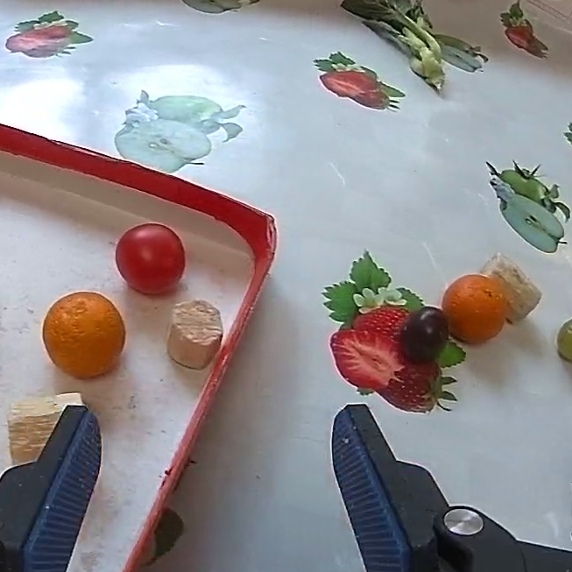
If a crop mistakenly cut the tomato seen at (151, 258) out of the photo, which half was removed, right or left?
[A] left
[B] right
A
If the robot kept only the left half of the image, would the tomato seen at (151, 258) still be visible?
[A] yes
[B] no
A
